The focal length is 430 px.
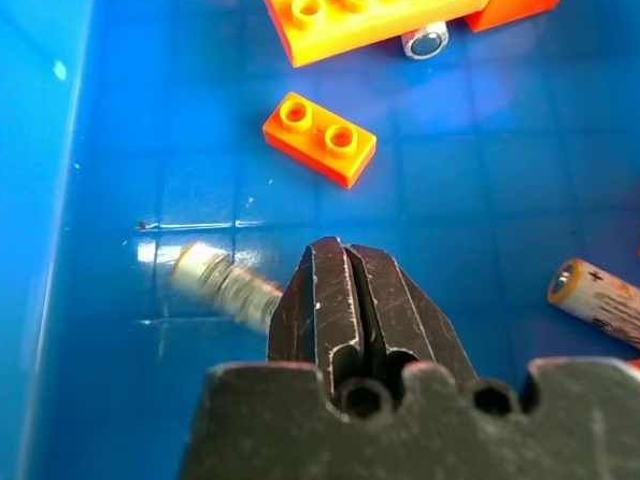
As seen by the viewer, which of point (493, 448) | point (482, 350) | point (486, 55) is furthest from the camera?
point (486, 55)

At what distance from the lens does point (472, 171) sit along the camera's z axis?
0.444 feet

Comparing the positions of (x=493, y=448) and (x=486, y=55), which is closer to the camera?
(x=493, y=448)

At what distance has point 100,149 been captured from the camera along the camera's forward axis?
0.456 ft

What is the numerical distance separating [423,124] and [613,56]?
7.1cm

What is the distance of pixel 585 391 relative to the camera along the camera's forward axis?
0.049m

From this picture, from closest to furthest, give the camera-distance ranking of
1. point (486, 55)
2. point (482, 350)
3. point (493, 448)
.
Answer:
1. point (493, 448)
2. point (482, 350)
3. point (486, 55)

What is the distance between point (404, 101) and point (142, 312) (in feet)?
0.353

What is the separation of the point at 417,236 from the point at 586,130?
0.067m

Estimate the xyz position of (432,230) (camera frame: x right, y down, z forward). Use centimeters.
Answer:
(3.5, -0.3, 13.0)

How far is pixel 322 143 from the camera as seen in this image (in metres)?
0.132

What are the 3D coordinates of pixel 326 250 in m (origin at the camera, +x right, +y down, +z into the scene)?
(0.001, 0.002, 0.093)

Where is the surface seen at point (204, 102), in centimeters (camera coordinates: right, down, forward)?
(-3.9, -4.7, 14.3)

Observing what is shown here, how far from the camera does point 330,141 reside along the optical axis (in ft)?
0.433

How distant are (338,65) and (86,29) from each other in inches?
3.57

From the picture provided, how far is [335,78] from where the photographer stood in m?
0.145

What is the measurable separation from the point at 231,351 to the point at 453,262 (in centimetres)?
7.0

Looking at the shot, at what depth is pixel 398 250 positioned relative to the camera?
5.07 inches

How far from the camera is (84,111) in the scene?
0.465 feet

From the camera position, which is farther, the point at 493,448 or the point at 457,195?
the point at 457,195

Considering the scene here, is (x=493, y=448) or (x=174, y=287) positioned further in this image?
(x=174, y=287)

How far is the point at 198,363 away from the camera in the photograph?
0.395 ft
